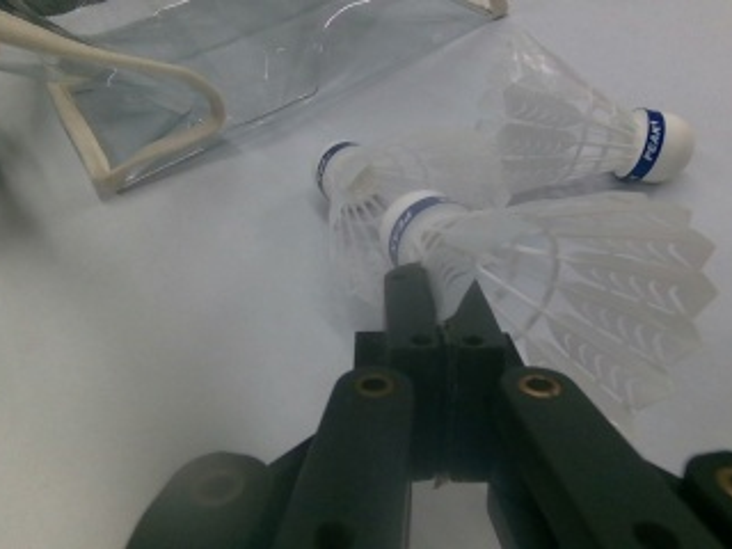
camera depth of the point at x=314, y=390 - 160 mm.
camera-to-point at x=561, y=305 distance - 119 mm.
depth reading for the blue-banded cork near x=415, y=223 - 136 mm.
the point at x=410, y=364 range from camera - 79 mm.
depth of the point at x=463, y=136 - 172 mm.
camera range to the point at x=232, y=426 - 156 mm.
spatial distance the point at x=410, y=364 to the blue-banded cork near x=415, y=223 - 65 mm.
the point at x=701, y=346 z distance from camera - 146 mm.
